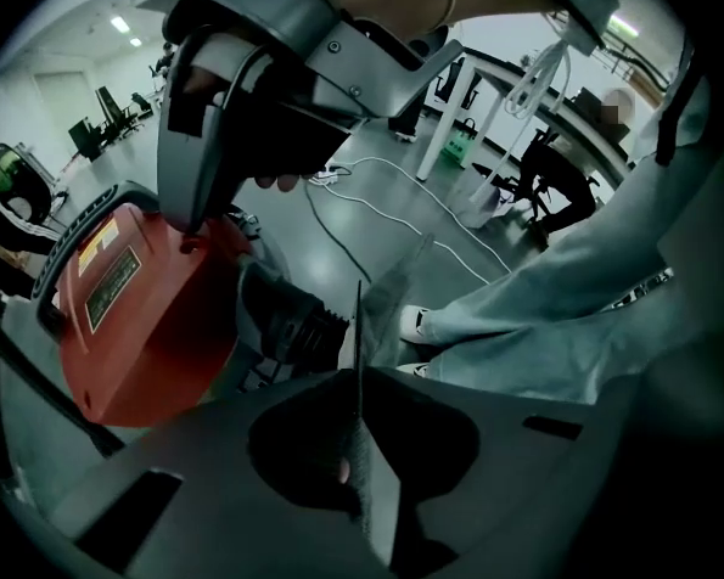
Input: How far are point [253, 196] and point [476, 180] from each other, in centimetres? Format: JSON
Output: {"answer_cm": 101.8}
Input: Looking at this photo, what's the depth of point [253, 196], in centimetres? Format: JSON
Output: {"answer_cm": 69.5}
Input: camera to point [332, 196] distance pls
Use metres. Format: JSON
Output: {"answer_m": 0.776}
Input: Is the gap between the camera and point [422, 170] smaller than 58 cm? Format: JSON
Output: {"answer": false}
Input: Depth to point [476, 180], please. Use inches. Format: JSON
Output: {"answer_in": 26.9}
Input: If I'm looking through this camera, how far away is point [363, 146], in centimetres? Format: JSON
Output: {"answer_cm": 107.6}
